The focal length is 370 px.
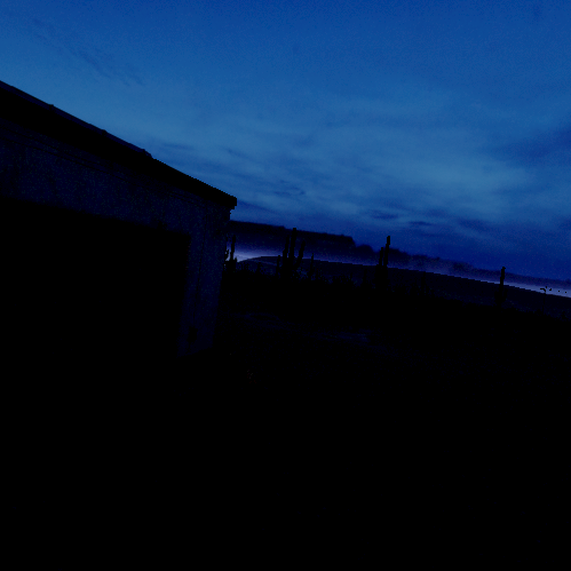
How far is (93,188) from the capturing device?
15.0ft

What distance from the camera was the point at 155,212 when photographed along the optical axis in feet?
19.0

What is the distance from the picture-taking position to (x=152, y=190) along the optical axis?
5644 millimetres

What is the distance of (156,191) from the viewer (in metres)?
5.72

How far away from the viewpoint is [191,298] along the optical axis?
7.18 metres

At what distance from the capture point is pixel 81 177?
439cm

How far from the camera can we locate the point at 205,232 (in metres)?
7.25

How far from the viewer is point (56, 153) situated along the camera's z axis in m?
4.00

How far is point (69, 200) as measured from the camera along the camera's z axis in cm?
427
